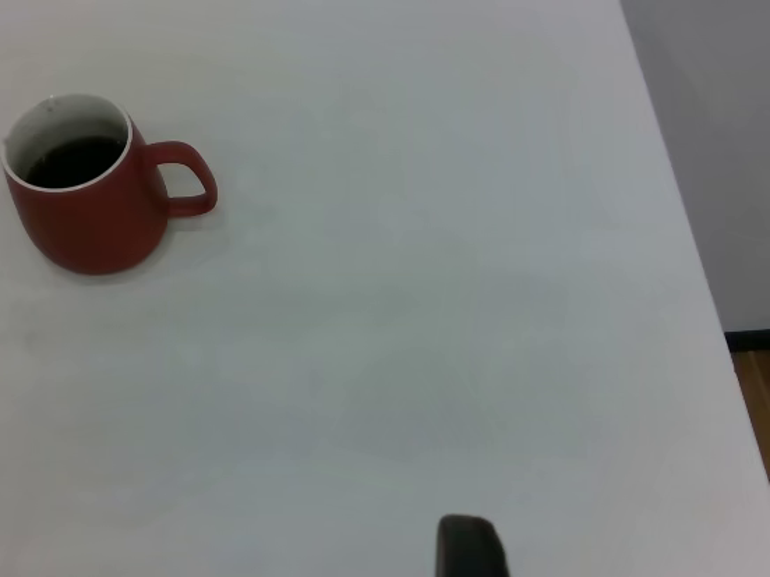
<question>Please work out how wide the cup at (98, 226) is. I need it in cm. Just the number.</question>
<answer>9.3</answer>
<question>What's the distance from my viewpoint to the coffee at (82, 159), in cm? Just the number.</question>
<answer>56.8</answer>
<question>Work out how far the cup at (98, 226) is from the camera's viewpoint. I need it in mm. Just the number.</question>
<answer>525</answer>
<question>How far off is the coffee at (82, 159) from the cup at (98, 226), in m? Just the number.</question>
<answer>0.070</answer>
